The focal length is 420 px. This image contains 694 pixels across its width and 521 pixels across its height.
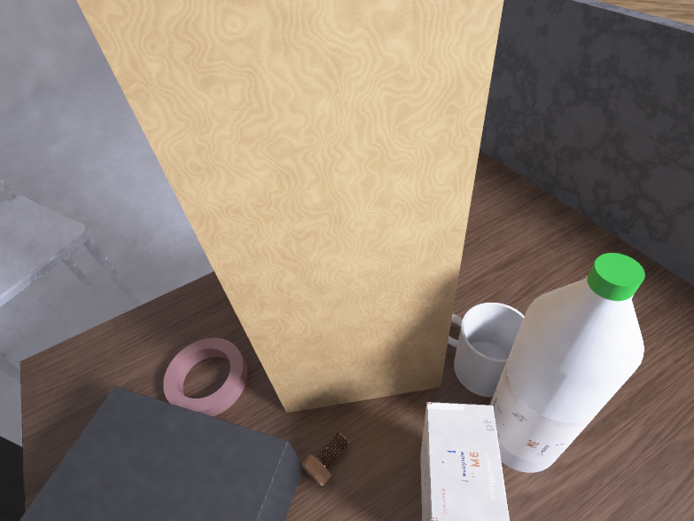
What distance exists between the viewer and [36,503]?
16.51 inches

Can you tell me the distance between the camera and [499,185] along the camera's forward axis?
2.714 feet

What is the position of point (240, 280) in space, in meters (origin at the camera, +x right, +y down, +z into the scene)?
(-0.090, 0.017, 0.352)

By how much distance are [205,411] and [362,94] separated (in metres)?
0.467

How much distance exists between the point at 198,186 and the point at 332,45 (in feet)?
0.412

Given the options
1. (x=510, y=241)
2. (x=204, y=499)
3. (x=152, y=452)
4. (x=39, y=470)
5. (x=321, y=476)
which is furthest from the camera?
(x=510, y=241)

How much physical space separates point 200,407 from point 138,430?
0.096m

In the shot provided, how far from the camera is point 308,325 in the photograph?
415 millimetres

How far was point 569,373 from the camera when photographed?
1.039 feet

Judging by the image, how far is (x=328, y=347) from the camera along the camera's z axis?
45.0cm

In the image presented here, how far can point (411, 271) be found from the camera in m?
0.374

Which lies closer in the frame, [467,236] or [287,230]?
[287,230]

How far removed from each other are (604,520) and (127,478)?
50.4cm

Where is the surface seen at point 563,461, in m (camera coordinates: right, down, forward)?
(0.252, 0.235, 0.488)

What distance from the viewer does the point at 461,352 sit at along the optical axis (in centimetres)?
52.5

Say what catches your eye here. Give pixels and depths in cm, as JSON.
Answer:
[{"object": "bottle", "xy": [567, 363], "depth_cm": 31.6}, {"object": "bolt", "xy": [324, 460], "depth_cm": 49.4}, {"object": "mug", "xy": [490, 340], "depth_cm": 59.0}]

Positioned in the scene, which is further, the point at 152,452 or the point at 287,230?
the point at 152,452

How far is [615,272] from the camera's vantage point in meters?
0.281
